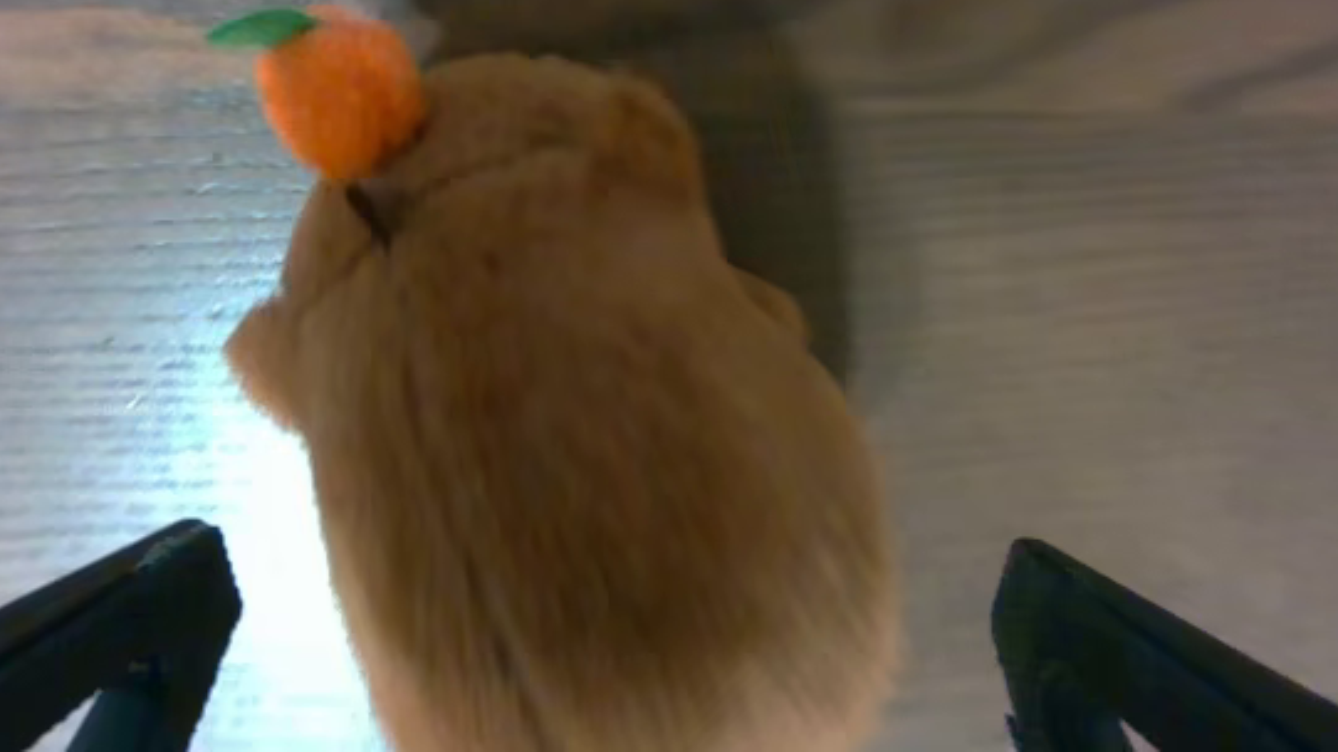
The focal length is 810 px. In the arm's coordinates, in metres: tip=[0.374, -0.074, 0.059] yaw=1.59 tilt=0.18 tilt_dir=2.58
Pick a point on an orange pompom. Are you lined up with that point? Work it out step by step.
Orange pompom: pixel (337, 63)
Spot straight below the gripper: (599, 598)
Offset right in the picture ≈ -0.030 m
Offset up in the picture ≈ 0.061 m
Picture right, in the arm's axes = (cos(yaw), sin(yaw)) = (cos(1.59), sin(1.59)) = (-0.019, 1.000)
Picture up, in the arm's axes = (-sin(yaw), cos(yaw)) = (-1.000, -0.019)
Move = offset right × picture right + offset up × picture up = -0.030 × (-0.019, 1.000) + 0.061 × (-1.000, -0.019) = (-0.060, -0.031) m
Target = tip + move = (0.374, -0.074) + (-0.060, -0.031) = (0.314, -0.105) m
Length of the move = √((-0.060)² + (-0.031)²) = 0.068 m
Lined up (within 0.02 m)? 0.068 ≥ 0.02, so no
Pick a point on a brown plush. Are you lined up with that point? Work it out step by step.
Brown plush: pixel (555, 394)
Spot straight below the gripper: (599, 598)
Offset right in the picture ≈ -0.005 m
Offset up in the picture ≈ 0.024 m
Picture right, in the arm's axes = (cos(yaw), sin(yaw)) = (cos(1.59), sin(1.59)) = (-0.019, 1.000)
Picture up, in the arm's axes = (-sin(yaw), cos(yaw)) = (-1.000, -0.019)
Move = offset right × picture right + offset up × picture up = -0.005 × (-0.019, 1.000) + 0.024 × (-1.000, -0.019) = (-0.024, -0.005) m
Target = tip + move = (0.374, -0.074) + (-0.024, -0.005) = (0.350, -0.079) m
Length of the move = √((-0.024)² + (-0.005)²) = 0.025 m
Lined up (within 0.02 m)? 0.025 ≥ 0.02, so no
